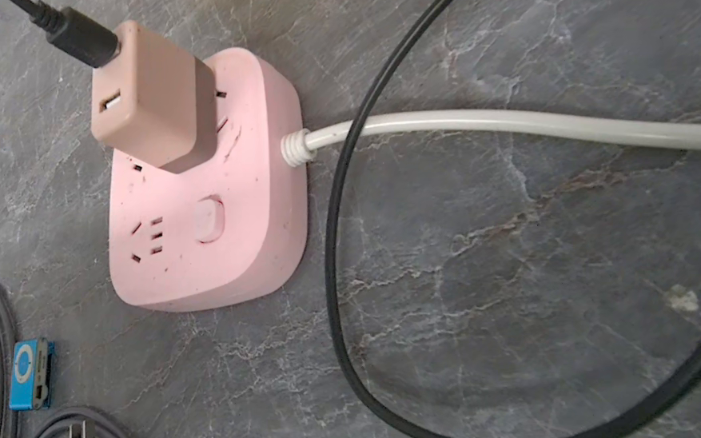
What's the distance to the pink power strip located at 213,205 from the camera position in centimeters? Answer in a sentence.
Seen from the camera, the pink power strip located at 213,205 lies at a depth of 21 cm.

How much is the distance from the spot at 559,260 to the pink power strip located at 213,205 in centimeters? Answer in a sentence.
A straight line from the spot at 559,260 to the pink power strip located at 213,205 would be 12 cm long.

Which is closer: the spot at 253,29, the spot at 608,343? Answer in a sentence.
From the camera's viewpoint, the closer of the spot at 253,29 and the spot at 608,343 is the spot at 608,343.

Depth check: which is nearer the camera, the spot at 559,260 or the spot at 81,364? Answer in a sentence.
Between the spot at 559,260 and the spot at 81,364, the one closer to the camera is the spot at 559,260.

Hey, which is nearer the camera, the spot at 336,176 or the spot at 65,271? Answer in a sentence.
Between the spot at 336,176 and the spot at 65,271, the one that comes first in depth is the spot at 336,176.

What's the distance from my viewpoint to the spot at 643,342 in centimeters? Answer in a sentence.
Seen from the camera, the spot at 643,342 lies at a depth of 16 cm.

